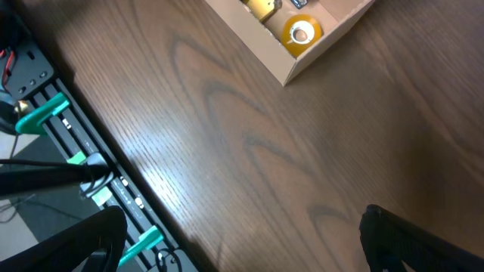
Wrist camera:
Suppose a check flags an error unless the tape roll at pixel <303, 32> sits left of the gripper from the camera's view. Would the check pass? no
Which direction, left or right, do you sweep the tape roll at pixel <303, 32> to get it closer to the gripper, as the camera sees it? left
